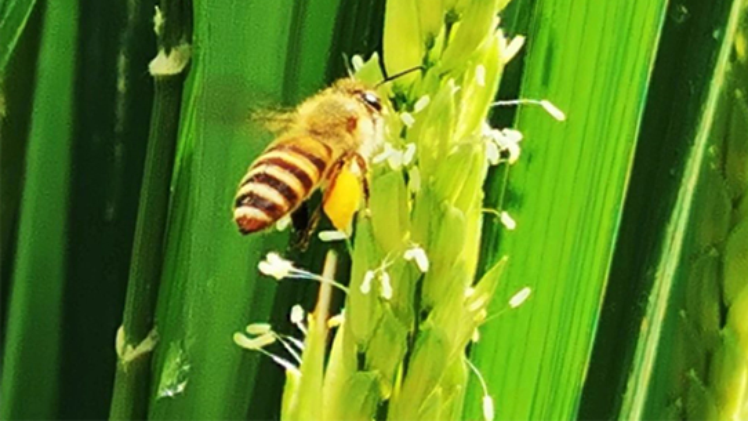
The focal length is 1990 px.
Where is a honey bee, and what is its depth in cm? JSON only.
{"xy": [313, 156], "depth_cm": 11.3}
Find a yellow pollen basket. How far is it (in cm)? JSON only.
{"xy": [342, 199], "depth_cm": 11.3}
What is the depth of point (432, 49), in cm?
9.1
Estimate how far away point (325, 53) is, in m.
0.123
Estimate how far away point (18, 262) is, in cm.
12.9
